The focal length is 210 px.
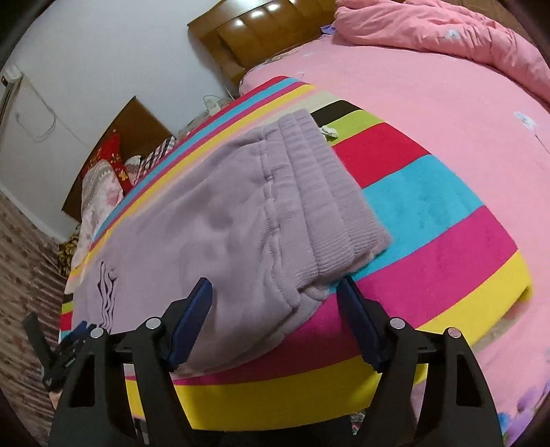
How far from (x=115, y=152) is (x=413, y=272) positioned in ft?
5.753

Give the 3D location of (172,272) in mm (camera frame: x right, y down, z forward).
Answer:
(-99, 42, 181)

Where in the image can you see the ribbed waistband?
(329, 206)

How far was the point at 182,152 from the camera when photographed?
40.2cm

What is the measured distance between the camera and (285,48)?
98.8 cm

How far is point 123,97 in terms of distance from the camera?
103.3 cm

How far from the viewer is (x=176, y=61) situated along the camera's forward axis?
0.999 meters

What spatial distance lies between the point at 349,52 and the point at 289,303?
0.871 meters

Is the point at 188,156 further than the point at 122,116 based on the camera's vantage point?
No

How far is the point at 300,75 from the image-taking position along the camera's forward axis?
58.3 cm

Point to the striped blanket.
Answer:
(447, 261)

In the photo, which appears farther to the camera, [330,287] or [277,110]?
[277,110]

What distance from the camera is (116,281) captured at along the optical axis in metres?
0.248

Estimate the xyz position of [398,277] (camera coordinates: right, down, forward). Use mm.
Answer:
(67, 27, 101)

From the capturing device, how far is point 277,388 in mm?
95

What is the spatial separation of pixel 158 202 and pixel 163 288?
14.8cm

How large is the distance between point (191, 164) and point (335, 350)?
344 mm

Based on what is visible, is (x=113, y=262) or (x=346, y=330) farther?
(x=113, y=262)

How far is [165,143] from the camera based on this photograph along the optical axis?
1.306 metres
